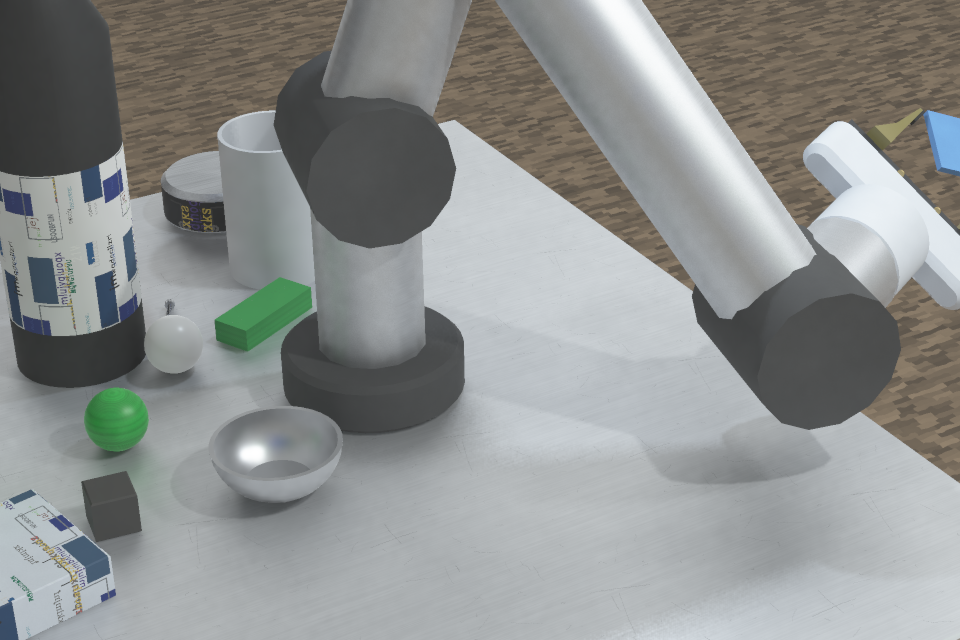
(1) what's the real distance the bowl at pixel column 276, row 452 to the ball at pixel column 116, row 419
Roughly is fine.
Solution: 4 in
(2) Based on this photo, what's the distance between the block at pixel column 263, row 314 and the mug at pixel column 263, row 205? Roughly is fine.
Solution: 3 in
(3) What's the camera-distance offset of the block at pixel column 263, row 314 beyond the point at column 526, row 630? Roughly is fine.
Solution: 11 in
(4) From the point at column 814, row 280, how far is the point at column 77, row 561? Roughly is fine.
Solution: 18 in
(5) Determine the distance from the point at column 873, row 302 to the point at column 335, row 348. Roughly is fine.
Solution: 13 in
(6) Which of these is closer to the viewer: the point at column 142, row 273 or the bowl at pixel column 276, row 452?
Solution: The bowl at pixel column 276, row 452
